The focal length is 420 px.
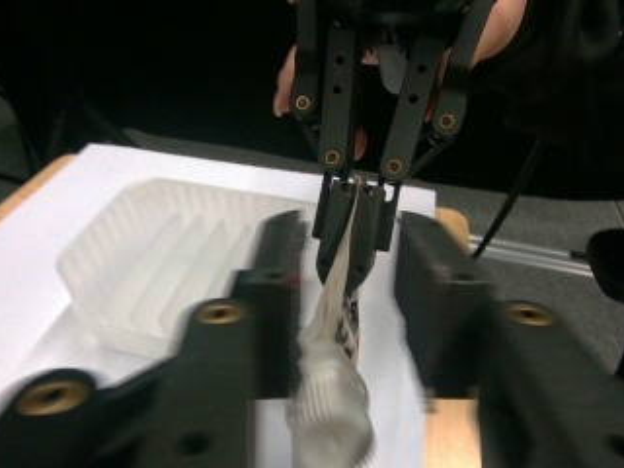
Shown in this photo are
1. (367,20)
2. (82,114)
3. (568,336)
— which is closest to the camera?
(568,336)

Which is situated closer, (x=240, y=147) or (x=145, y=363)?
(x=145, y=363)

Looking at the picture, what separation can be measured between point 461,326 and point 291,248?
0.037 meters

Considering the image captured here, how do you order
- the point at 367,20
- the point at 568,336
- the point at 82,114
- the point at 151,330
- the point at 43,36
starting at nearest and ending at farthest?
the point at 568,336 < the point at 367,20 < the point at 151,330 < the point at 43,36 < the point at 82,114

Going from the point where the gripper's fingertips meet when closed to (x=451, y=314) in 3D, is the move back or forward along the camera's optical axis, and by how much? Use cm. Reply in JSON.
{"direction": "back", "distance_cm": 3.6}

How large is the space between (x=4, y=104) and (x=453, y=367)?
2.685 meters

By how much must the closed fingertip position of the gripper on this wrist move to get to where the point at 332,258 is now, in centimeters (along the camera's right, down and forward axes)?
(-0.2, 0.1, 3.6)

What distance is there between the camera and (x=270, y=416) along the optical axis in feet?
1.076

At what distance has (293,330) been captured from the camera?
8.0 centimetres

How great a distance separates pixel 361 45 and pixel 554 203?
1.593 metres

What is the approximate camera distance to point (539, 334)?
0.066 meters

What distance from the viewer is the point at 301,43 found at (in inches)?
5.90

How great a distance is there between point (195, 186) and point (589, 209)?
153.2 cm

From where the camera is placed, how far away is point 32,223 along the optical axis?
0.497 metres

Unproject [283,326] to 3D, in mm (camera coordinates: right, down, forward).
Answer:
(-5, 17, 79)

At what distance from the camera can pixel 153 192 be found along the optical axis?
415mm

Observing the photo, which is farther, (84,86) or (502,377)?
(84,86)

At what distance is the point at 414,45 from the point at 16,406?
0.468 ft

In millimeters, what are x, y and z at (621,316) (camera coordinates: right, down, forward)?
(866, 233, 1181)

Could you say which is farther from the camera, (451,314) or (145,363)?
(145,363)

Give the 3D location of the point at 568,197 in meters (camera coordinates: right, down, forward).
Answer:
(0.820, -0.116, 1.352)

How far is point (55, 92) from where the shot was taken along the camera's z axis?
1445mm

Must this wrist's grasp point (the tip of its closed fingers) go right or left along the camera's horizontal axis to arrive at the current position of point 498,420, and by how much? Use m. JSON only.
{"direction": "right", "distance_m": 0.021}

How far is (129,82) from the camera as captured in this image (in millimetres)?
1488

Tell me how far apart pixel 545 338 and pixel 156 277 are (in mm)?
351

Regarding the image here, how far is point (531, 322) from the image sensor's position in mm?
68

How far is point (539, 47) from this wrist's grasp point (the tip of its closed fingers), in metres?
0.178
